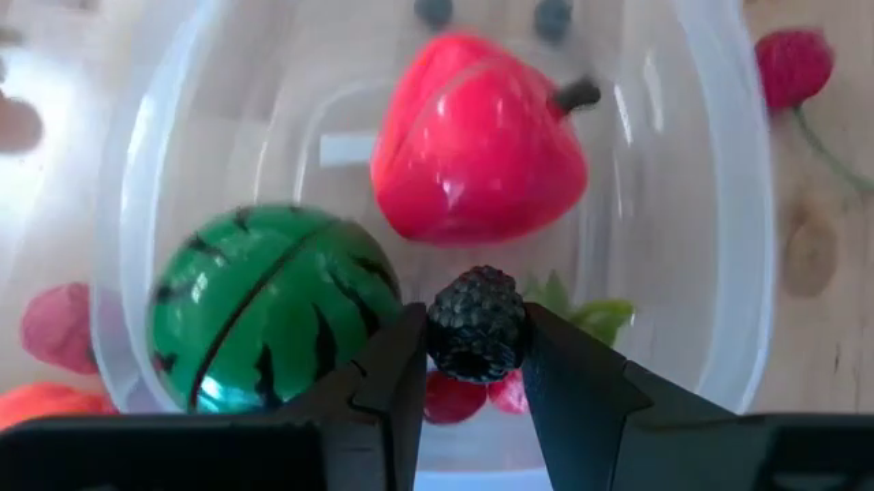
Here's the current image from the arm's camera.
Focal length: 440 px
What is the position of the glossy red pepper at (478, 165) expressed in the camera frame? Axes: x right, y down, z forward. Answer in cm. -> [0.9, -1.9, 10.1]
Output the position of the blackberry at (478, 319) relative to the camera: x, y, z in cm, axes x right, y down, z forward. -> [0.8, 1.5, 9.4]
